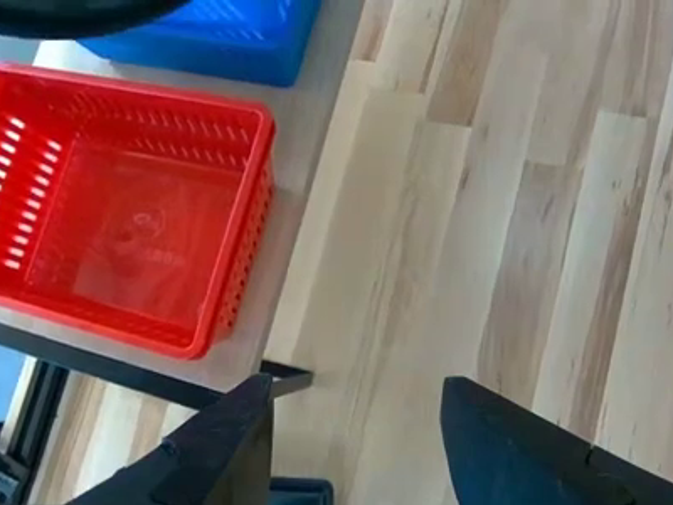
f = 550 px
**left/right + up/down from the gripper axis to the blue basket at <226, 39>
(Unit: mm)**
59mm to the left, 90mm up

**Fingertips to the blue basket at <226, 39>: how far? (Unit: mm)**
241mm

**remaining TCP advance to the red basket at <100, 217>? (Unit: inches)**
8.3in

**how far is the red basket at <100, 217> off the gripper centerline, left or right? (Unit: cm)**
13.5cm to the left

